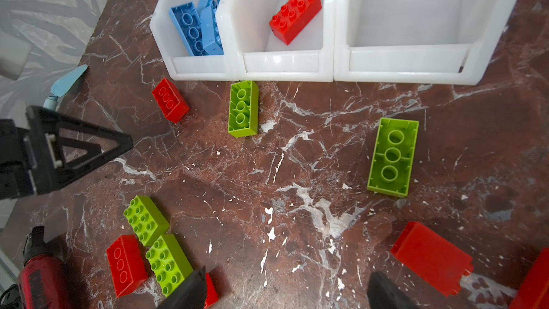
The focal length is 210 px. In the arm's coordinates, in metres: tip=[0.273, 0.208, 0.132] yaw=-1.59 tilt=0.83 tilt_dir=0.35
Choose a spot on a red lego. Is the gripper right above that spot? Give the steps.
Red lego: at (298, 11)
Spot straight below the gripper: (327, 252)
Offset right in the picture ≈ -0.013 m
Offset up in the picture ≈ 0.268 m
Picture right, in the arm's axes = (cos(yaw), sin(yaw)) = (cos(-1.59), sin(-1.59)) = (-0.019, -1.000)
Picture up, in the arm's axes = (-sin(yaw), cos(yaw)) = (1.000, -0.019)
Move = offset right × picture right + offset up × picture up = -0.013 × (-0.019, -1.000) + 0.268 × (1.000, -0.019) = (0.268, 0.008) m
Target = tip + move = (0.273, 0.208) + (0.268, 0.008) = (0.541, 0.216) m
Distance to move = √(0.268² + 0.008²) = 0.268 m
Lined up (within 0.02 m)? 0.268 ≥ 0.02, so no
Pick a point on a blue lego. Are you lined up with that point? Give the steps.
Blue lego: at (211, 39)
Spot straight below the gripper: (327, 252)
Offset right in the picture ≈ -0.123 m
Offset up in the picture ≈ 0.242 m
Picture right, in the arm's axes = (cos(yaw), sin(yaw)) = (cos(-1.59), sin(-1.59)) = (-0.019, -1.000)
Picture up, in the arm's axes = (-sin(yaw), cos(yaw)) = (1.000, -0.019)
Move = offset right × picture right + offset up × picture up = -0.123 × (-0.019, -1.000) + 0.242 × (1.000, -0.019) = (0.244, 0.118) m
Target = tip + move = (0.273, 0.208) + (0.244, 0.118) = (0.517, 0.326) m
Distance to move = √(0.244² + 0.118²) = 0.271 m
Lined up (within 0.02 m)? 0.271 ≥ 0.02, so no
